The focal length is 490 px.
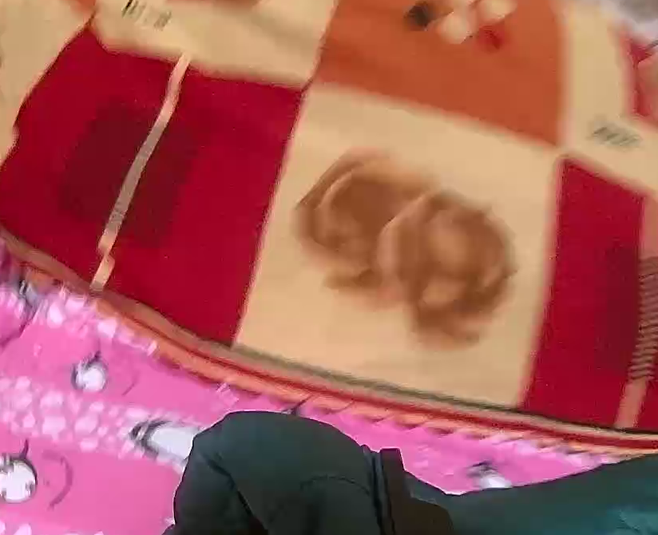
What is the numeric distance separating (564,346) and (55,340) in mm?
498

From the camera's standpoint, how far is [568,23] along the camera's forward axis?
498 mm

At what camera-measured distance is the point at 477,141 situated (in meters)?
0.477

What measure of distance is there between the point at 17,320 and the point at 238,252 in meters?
0.226

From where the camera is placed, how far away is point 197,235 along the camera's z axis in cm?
44.3

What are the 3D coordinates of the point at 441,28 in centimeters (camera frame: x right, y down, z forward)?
(11.7, -26.4, 48.1)

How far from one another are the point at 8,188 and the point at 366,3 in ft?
1.305

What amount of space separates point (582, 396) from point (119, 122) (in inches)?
21.52

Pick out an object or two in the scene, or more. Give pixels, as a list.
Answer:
- dark teal padded jacket (608, 522)

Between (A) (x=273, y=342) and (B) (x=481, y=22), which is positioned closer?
(A) (x=273, y=342)

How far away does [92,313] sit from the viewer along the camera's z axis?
42.3cm

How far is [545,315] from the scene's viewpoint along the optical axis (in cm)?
45.2

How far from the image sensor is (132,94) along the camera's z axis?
0.461 metres

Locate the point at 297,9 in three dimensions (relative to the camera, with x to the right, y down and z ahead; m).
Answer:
(-0.035, -0.280, 0.478)

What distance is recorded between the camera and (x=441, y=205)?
466mm

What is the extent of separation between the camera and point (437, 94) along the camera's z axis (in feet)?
1.572

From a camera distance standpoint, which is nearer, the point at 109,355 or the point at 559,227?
the point at 109,355

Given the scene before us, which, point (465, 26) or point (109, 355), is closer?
point (109, 355)
